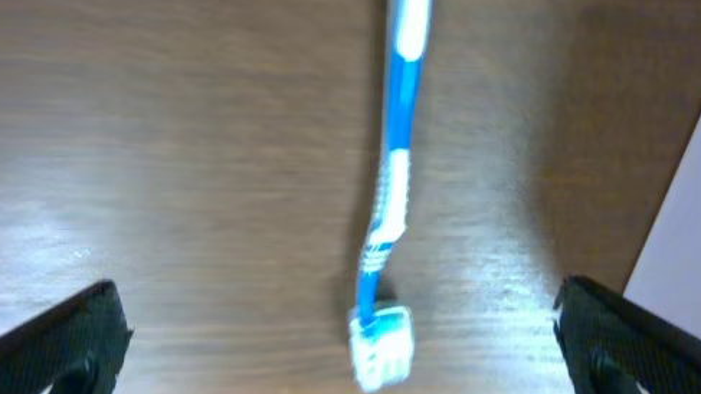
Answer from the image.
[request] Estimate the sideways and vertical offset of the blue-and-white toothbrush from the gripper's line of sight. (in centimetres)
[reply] right 1.5 cm, down 8.7 cm
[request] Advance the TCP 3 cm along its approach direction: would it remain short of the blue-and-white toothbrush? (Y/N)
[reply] Y
